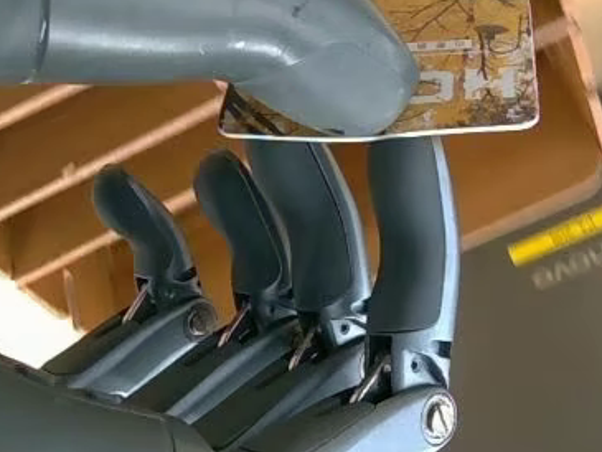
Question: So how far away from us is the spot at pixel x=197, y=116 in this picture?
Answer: 241mm.

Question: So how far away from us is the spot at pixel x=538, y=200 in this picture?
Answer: 235mm.

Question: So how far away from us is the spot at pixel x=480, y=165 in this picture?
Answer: 258mm.

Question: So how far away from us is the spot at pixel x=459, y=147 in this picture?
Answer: 268mm.

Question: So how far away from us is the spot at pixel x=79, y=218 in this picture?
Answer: 259mm.

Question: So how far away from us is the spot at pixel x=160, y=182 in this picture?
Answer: 250mm.

